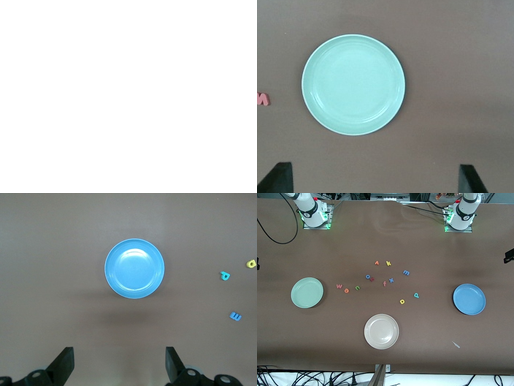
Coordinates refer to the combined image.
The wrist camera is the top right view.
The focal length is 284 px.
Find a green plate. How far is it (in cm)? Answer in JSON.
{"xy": [353, 85], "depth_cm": 56.8}
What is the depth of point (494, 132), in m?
0.597
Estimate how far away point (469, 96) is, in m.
0.586
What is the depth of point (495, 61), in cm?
58.0
